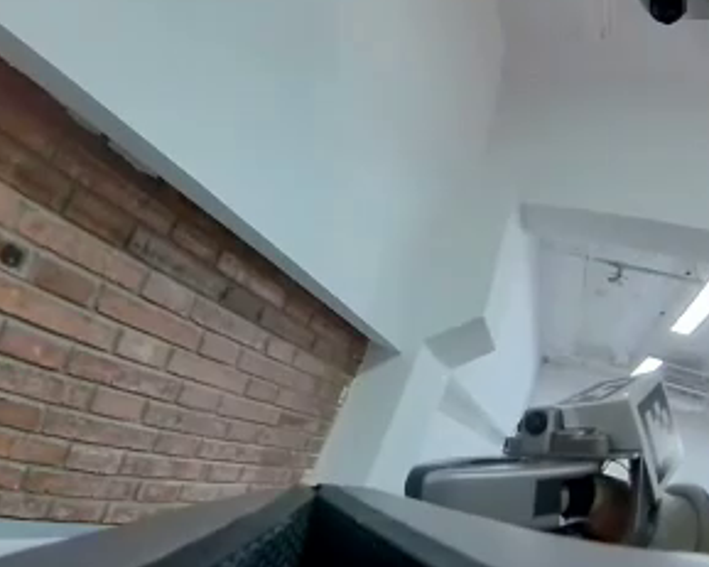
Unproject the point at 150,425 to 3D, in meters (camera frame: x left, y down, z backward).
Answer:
(0.408, 0.287, -0.647)

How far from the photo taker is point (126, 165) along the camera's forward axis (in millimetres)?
538

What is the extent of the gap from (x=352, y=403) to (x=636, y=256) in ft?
9.569

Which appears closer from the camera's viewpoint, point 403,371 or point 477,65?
point 403,371

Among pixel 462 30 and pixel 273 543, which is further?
pixel 462 30

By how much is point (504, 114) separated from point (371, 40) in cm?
105.4

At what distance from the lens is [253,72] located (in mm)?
565

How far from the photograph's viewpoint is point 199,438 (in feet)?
2.484

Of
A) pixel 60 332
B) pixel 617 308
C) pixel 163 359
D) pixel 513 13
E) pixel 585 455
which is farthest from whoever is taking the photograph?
pixel 617 308

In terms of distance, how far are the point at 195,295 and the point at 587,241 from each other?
1.512m

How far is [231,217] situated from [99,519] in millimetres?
666

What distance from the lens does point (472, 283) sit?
1.226 m

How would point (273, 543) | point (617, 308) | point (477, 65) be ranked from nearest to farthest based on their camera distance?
1. point (273, 543)
2. point (477, 65)
3. point (617, 308)

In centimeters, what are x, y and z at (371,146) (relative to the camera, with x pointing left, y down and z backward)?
(-4.5, -33.6, -88.6)

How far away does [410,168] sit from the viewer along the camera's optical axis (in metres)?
1.064

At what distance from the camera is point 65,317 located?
1.610 ft

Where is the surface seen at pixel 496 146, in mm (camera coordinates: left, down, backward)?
(-630, -606, -1567)

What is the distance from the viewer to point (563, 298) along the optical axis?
391.0 cm

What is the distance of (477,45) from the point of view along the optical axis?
138.7 cm

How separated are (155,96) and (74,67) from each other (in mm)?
116

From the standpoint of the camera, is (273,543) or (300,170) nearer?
(273,543)

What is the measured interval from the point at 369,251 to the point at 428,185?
38.0cm

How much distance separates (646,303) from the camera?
3294 mm
